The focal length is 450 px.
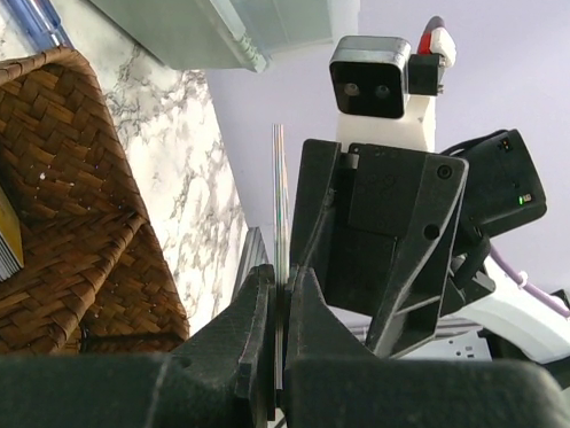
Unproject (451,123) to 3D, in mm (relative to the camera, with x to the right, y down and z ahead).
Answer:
(260, -142, 693)

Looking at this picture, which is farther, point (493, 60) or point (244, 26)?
point (493, 60)

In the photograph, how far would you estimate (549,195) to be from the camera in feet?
2.468

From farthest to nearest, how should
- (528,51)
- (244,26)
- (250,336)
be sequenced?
(528,51) > (244,26) > (250,336)

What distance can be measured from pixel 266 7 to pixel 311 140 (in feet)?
0.574

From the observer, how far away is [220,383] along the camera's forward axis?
0.156 feet

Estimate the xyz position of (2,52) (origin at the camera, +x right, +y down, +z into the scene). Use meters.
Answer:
(-0.166, -0.095, 0.271)

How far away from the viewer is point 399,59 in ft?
0.757

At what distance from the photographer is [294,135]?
2.401ft

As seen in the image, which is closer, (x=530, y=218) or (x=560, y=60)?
(x=530, y=218)

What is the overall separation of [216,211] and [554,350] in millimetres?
448

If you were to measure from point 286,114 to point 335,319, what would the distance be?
2.099ft

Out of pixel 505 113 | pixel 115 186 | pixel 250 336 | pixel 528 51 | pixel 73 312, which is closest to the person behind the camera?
pixel 250 336

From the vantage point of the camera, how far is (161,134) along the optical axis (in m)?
0.483

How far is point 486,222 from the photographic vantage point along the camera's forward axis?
1.022ft

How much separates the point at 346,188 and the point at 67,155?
15.4 cm

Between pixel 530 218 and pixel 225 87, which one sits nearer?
pixel 530 218

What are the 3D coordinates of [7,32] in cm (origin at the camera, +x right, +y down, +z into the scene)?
(-16.6, -10.9, 27.6)

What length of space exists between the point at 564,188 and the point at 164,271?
2.382ft

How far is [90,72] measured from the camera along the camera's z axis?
0.705ft

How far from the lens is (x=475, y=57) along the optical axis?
631mm

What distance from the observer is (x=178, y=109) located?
0.536 m

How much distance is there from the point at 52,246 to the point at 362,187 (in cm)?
17.1
